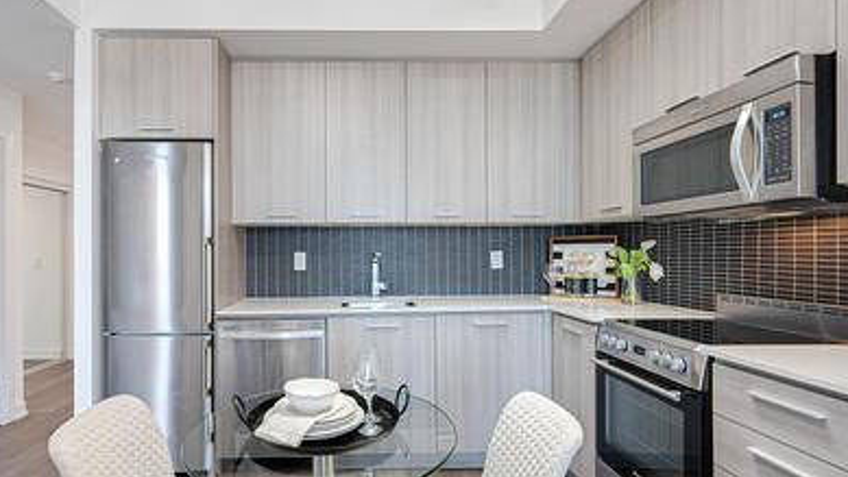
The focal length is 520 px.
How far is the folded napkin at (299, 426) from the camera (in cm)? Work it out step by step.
Edges: (254, 430), (362, 420)
Real size ≈ 29.2 cm
Apparent size = √((362 - 254)² + (430 - 420)²) = 108 px
Depth = focal length × real size / apparent size = 520 × 29.2 / 108 = 140.6 cm
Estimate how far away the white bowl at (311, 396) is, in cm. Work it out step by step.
Edges: (283, 391), (340, 391)
Real size ≈ 15.7 cm
Apparent size = 340 - 283 = 57 px
Depth = focal length × real size / apparent size = 520 × 15.7 / 57 = 143.2 cm
